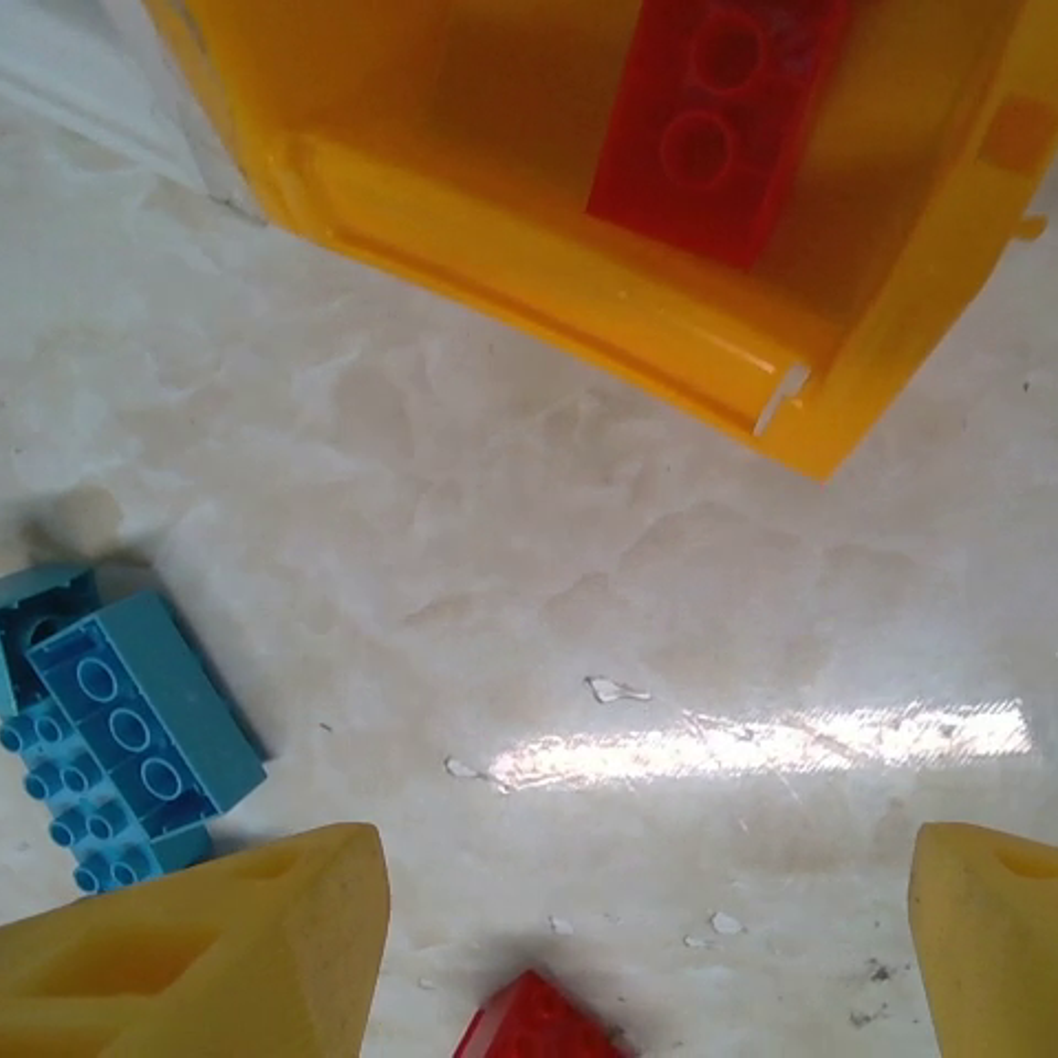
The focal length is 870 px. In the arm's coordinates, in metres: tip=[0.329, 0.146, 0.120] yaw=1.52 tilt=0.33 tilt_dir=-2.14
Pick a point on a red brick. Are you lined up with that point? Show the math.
Red brick: at (530, 1021)
Spot straight below the gripper: (785, 559)
Offset right in the image ≈ -0.062 m
Offset up in the image ≈ -0.135 m
Image right, in the arm's axes = (cos(yaw), sin(yaw)) = (cos(1.52), sin(1.52)) = (0.051, 0.999)
Image up, in the arm's axes = (-sin(yaw), cos(yaw)) = (-0.999, 0.051)
Move = offset right × image right + offset up × image up = -0.062 × (0.051, 0.999) + (-0.135) × (-0.999, 0.051) = (0.132, -0.069) m
Target = tip + move = (0.329, 0.146) + (0.132, -0.069) = (0.461, 0.077) m
Distance to move = √(0.132² + (-0.069)²) = 0.149 m
Lined up (within 0.02 m)? 0.149 ≥ 0.02, so no
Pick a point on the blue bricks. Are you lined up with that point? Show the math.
Blue bricks: at (104, 728)
Spot straight below the gripper: (785, 559)
Offset right in the image ≈ -0.183 m
Offset up in the image ≈ -0.058 m
Image right, in the arm's axes = (cos(yaw), sin(yaw)) = (cos(1.52), sin(1.52)) = (0.051, 0.999)
Image up, in the arm's axes = (-sin(yaw), cos(yaw)) = (-0.999, 0.051)
Move = offset right × image right + offset up × image up = -0.183 × (0.051, 0.999) + (-0.058) × (-0.999, 0.051) = (0.049, -0.186) m
Target = tip + move = (0.329, 0.146) + (0.049, -0.186) = (0.378, -0.040) m
Distance to move = √(0.049² + (-0.186)²) = 0.192 m
Lined up (within 0.02 m)? 0.192 ≥ 0.02, so no
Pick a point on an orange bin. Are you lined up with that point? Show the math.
Orange bin: at (578, 276)
Spot straight below the gripper: (785, 559)
Offset right in the image ≈ -0.031 m
Offset up in the image ≈ 0.060 m
Image right, in the arm's axes = (cos(yaw), sin(yaw)) = (cos(1.52), sin(1.52)) = (0.051, 0.999)
Image up, in the arm's axes = (-sin(yaw), cos(yaw)) = (-0.999, 0.051)
Move = offset right × image right + offset up × image up = -0.031 × (0.051, 0.999) + 0.060 × (-0.999, 0.051) = (-0.062, -0.028) m
Target = tip + move = (0.329, 0.146) + (-0.062, -0.028) = (0.267, 0.118) m
Distance to move = √((-0.062)² + (-0.028)²) = 0.068 m
Lined up (within 0.02 m)? 0.068 ≥ 0.02, so no
